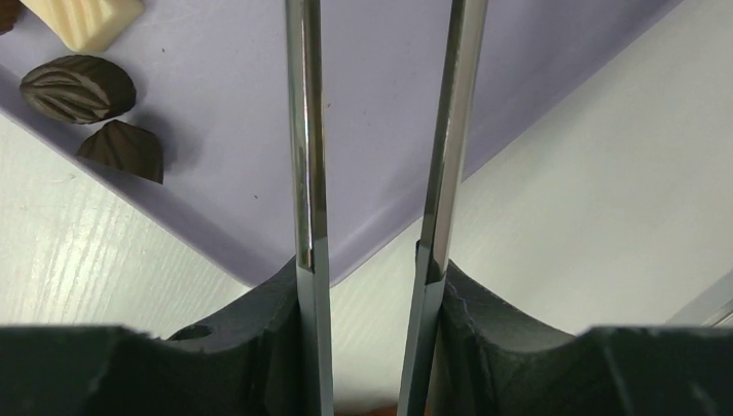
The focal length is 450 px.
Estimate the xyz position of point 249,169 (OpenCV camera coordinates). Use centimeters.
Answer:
(-4.8, -1.6, 18.4)

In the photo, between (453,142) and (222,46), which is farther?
(222,46)

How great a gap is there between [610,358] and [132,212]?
20.8 centimetres

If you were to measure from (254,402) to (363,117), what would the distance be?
4.85 inches

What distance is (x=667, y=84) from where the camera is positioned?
15.7 centimetres

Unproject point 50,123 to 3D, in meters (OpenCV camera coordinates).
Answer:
(-0.123, -0.033, 0.173)

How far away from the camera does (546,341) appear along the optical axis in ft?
0.22

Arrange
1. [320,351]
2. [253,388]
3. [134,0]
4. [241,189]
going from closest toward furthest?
[253,388] < [320,351] < [134,0] < [241,189]

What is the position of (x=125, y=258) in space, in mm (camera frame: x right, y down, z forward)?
(-116, 24, 216)

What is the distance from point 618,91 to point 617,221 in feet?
0.19

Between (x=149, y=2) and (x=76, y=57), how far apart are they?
0.04 metres

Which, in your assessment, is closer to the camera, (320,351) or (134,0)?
(320,351)

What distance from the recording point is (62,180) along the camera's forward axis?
0.20 m

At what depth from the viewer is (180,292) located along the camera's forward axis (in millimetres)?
224

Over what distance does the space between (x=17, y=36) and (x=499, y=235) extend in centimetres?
20.3

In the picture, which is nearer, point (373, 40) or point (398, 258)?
point (373, 40)

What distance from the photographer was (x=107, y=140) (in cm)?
15.9

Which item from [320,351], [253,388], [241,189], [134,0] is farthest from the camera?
[241,189]

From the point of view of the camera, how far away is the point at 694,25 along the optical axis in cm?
14.7

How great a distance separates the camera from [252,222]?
7.74 inches

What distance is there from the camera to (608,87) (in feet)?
0.52

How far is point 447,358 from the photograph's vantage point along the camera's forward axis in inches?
3.56

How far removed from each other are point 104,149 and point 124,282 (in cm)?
9.2
